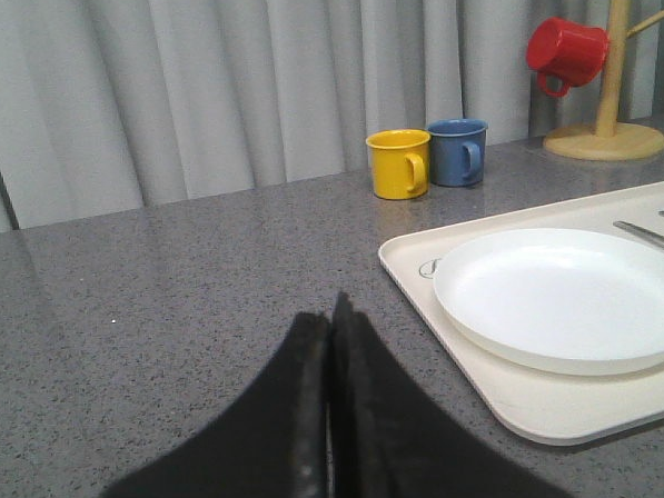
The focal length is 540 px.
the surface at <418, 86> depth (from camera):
770 mm.
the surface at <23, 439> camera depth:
357 mm.
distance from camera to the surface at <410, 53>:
746 mm.
